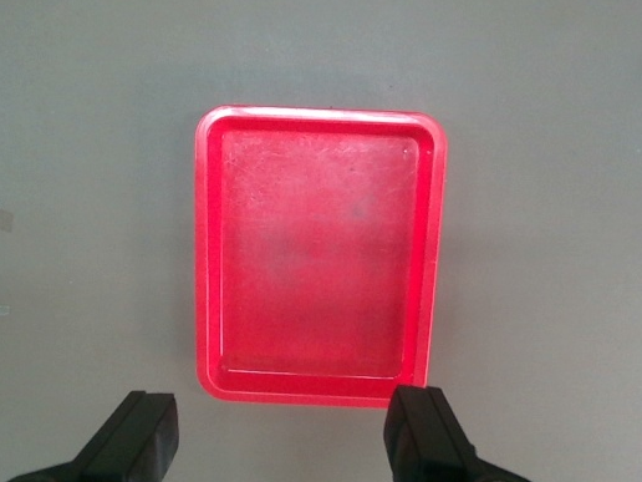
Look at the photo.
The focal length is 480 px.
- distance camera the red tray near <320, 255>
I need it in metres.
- Roughly 0.555m
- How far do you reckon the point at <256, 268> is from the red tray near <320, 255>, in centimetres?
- Roughly 7.5cm
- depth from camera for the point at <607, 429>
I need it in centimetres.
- Roughly 58.9cm
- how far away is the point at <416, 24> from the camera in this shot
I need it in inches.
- Roughly 20.1in
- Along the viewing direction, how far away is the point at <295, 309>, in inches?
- Roughly 22.3in
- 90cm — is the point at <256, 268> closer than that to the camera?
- Yes
